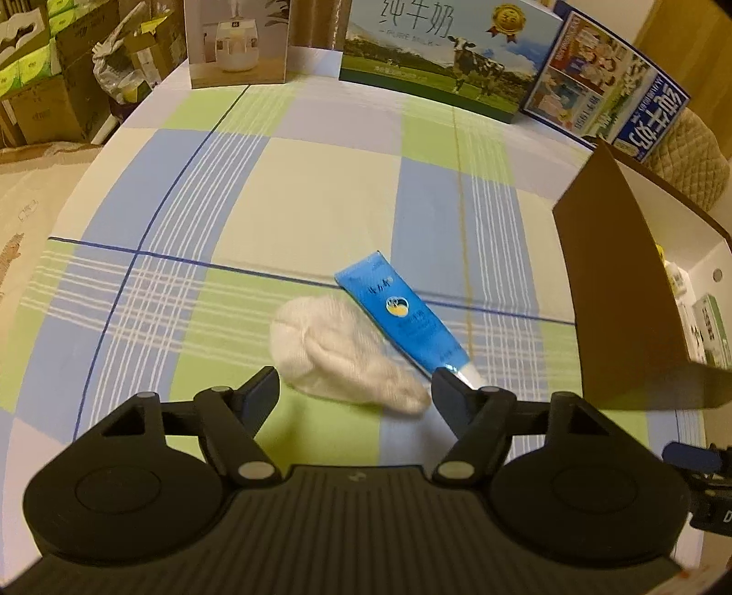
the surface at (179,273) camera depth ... 24.8 centimeters
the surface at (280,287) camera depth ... 25.8 centimeters
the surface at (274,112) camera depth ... 36.6 centimeters
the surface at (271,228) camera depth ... 28.3 centimeters
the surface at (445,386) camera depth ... 12.2 centimeters
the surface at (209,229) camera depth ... 27.3 centimeters
